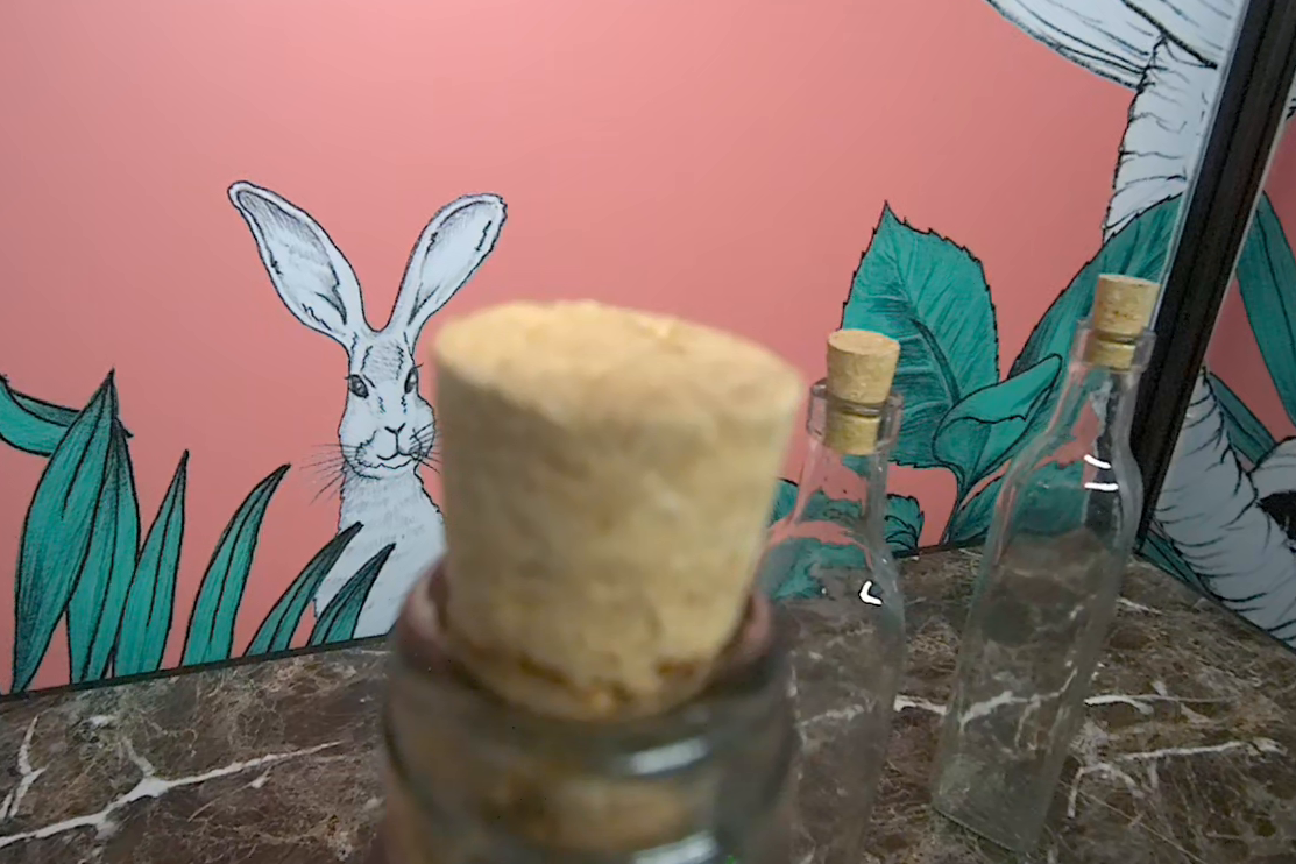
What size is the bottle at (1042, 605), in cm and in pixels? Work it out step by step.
Actual size ≈ 27.2 cm
Edge pixels: (981, 834), (1130, 278)
Size in the image = √((1130 − 981)² + (834 − 278)²) = 576 px
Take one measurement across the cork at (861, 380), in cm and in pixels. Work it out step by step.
Actual size ≈ 3.8 cm
Edge pixels: (860, 453), (863, 330)
Size in the image = √((863 − 860)² + (453 − 330)²) = 123 px
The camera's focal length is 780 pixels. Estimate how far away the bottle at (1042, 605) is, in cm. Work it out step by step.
Distance from the camera = focal length × actual size / size in the image = 780 × 27.2 / 576 = 36.8 cm
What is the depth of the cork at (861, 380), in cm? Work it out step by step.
Distance from the camera = focal length × actual size / size in the image = 780 × 3.8 / 123 = 24.1 cm
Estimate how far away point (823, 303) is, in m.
0.60
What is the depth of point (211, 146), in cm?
44.8
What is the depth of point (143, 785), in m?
0.43
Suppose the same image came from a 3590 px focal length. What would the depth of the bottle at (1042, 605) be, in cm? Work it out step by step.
Distance from the camera = focal length × actual size / size in the image = 3590 × 27.2 / 576 = 169.5 cm
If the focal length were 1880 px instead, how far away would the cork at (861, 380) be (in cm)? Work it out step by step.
Distance from the camera = focal length × actual size / size in the image = 1880 × 3.8 / 123 = 58.1 cm
